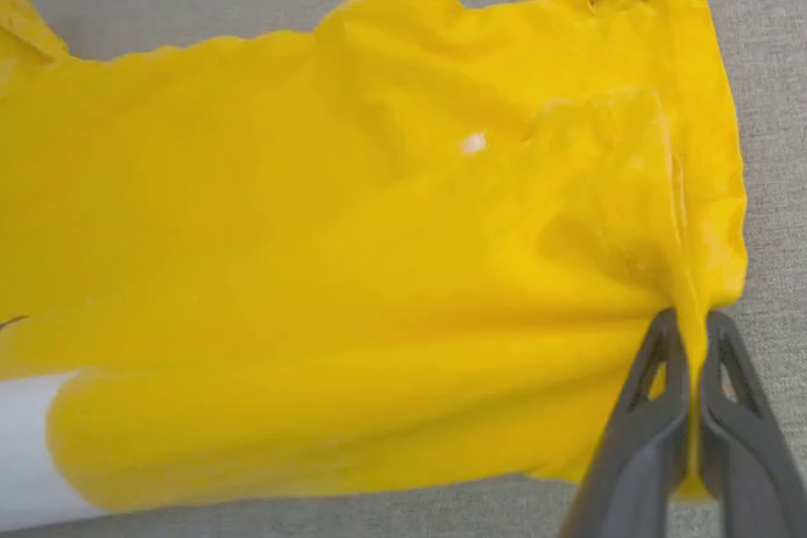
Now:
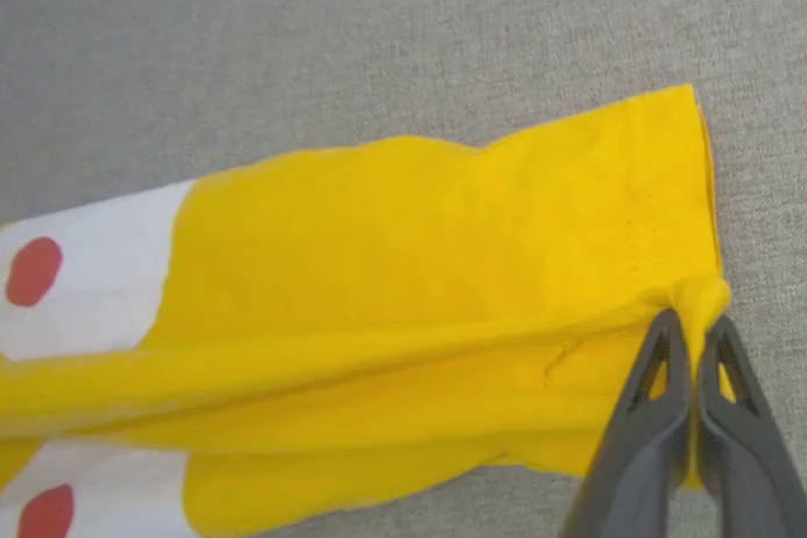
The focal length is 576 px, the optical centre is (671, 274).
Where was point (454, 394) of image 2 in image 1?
[508, 455]
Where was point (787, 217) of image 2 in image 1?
[785, 320]
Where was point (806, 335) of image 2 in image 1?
[797, 420]
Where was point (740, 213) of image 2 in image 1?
[746, 314]
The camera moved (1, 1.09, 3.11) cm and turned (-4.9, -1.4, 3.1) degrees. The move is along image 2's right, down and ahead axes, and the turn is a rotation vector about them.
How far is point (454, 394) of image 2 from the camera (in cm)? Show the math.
Same point in image 1: (508, 455)
Lens distortion: small
Corrected for the turn = (508, 455) rotated by (4.9, 1.4, -3.1) degrees = (535, 409)
Shift in x = 535 - 454 = 81 px
Pixels from centre = 535 - 671 = -136 px
Depth = (focal length * move right - pixels from centre * move ahead) / shift = (576 * 1 - (-136) * 3.11) / 81 = (576 - (-422.96)) / 81 = 998.96 / 81 = 12.3 cm
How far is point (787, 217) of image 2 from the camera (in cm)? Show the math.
Same point in image 1: (785, 320)
Lens distortion: small
Corrected for the turn = (785, 320) rotated by (4.9, 1.4, -3.1) degrees = (800, 264)
Shift in y = 264 - 217 = 47 px
Pixels from centre = 264 - 274 = -10 px
Depth = (focal length * move down - pixels from centre * move ahead) / shift = (576 * 1.09 - (-10) * 3.11) / 47 = (627.84 - (-31.1)) / 47 = 658.94 / 47 = 14.0 cm
